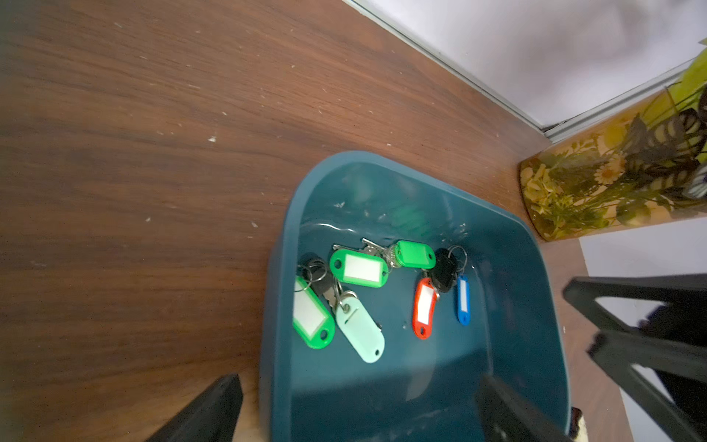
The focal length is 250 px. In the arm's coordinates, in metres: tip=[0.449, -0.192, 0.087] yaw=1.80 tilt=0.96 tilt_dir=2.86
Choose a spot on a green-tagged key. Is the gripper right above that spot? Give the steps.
Green-tagged key: at (362, 269)
Spot straight below the gripper: (291, 362)
Error right in the picture ≈ 0.047 m
Error up in the picture ≈ 0.055 m
Picture right, in the arm's axes = (cos(yaw), sin(yaw)) = (cos(1.80), sin(1.80)) = (-0.227, 0.974)
Picture up, in the arm's axes = (-sin(yaw), cos(yaw)) = (-0.974, -0.227)
Move = error right × picture right + error up × picture up = 0.047 × (-0.227, 0.974) + 0.055 × (-0.974, -0.227) = (-0.064, 0.033) m
Goal = tip + move = (0.449, -0.192) + (-0.064, 0.033) = (0.385, -0.159) m
Length of the move = √((-0.064)² + 0.033²) = 0.072 m
Lined up (within 0.02 m)? 0.072 ≥ 0.02, so no
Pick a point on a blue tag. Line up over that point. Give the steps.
Blue tag: at (462, 283)
Spot straight below the gripper: (291, 362)
Error right in the picture ≈ 0.172 m
Error up in the picture ≈ 0.056 m
Picture right, in the arm's axes = (cos(yaw), sin(yaw)) = (cos(1.80), sin(1.80)) = (-0.227, 0.974)
Picture up, in the arm's axes = (-sin(yaw), cos(yaw)) = (-0.974, -0.227)
Move = error right × picture right + error up × picture up = 0.172 × (-0.227, 0.974) + 0.056 × (-0.974, -0.227) = (-0.094, 0.155) m
Goal = tip + move = (0.449, -0.192) + (-0.094, 0.155) = (0.355, -0.037) m
Length of the move = √((-0.094)² + 0.155²) = 0.181 m
Lined up to begin with (within 0.02 m)? 0.181 ≥ 0.02, so no
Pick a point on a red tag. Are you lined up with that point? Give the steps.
Red tag: at (425, 297)
Spot straight below the gripper: (291, 362)
Error right in the picture ≈ 0.119 m
Error up in the picture ≈ 0.041 m
Picture right, in the arm's axes = (cos(yaw), sin(yaw)) = (cos(1.80), sin(1.80)) = (-0.227, 0.974)
Picture up, in the arm's axes = (-sin(yaw), cos(yaw)) = (-0.974, -0.227)
Move = error right × picture right + error up × picture up = 0.119 × (-0.227, 0.974) + 0.041 × (-0.974, -0.227) = (-0.067, 0.107) m
Goal = tip + move = (0.449, -0.192) + (-0.067, 0.107) = (0.382, -0.085) m
Length of the move = √((-0.067)² + 0.107²) = 0.126 m
Lined up (within 0.02 m)? 0.126 ≥ 0.02, so no
